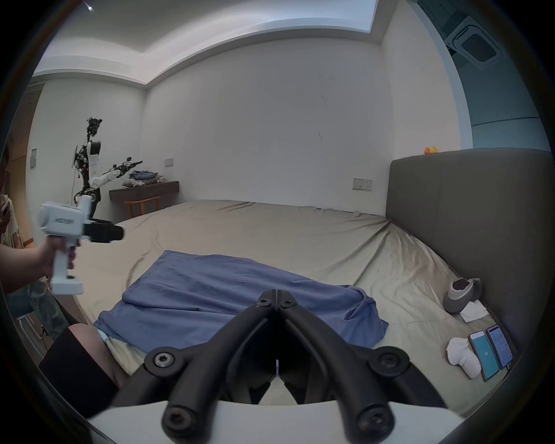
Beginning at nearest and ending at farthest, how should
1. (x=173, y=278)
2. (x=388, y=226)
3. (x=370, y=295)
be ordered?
(x=370, y=295) < (x=173, y=278) < (x=388, y=226)

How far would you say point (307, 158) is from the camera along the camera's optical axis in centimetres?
134.0

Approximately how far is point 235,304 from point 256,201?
4.197 ft

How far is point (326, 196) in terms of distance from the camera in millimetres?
1390

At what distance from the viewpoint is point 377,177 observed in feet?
4.02

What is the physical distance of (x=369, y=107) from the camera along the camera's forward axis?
106.1 cm

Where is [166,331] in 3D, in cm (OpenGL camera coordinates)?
(-23.1, -22.6, -24.0)

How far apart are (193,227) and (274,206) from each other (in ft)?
2.40

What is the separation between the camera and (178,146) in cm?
160.5

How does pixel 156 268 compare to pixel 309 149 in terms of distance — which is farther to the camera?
pixel 309 149

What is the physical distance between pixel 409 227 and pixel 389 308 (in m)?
0.78

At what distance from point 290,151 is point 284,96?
540 mm

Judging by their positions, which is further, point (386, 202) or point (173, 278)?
point (386, 202)

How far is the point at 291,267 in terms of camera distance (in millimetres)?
522

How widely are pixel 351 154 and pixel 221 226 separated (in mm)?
1171

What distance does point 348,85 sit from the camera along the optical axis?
1.04 meters

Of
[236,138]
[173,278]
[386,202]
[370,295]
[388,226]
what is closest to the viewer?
[370,295]

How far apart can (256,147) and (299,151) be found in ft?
1.32

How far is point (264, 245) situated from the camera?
2.232 ft

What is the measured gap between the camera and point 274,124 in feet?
4.32

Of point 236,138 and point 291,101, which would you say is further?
point 236,138

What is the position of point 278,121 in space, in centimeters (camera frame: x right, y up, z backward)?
(0.8, 90.6, -130.1)

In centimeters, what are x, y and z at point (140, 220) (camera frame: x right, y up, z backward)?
(-102.1, 1.4, -94.4)
